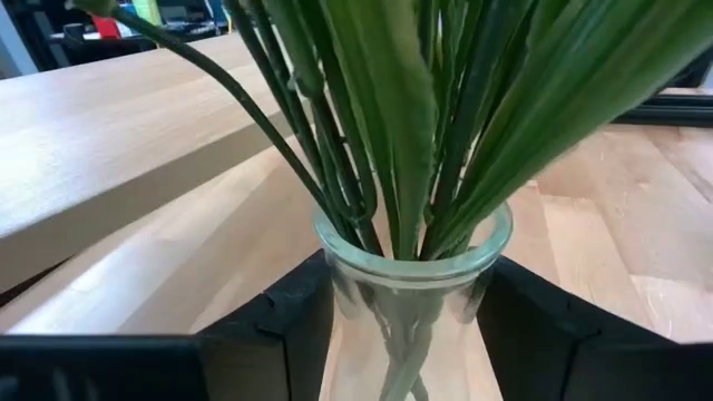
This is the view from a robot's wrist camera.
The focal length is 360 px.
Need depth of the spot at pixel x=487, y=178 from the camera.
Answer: 6.5 centimeters
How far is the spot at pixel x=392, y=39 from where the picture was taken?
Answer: 5.3 centimeters
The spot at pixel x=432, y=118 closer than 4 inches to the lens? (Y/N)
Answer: Y
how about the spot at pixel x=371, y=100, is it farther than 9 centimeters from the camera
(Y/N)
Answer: N
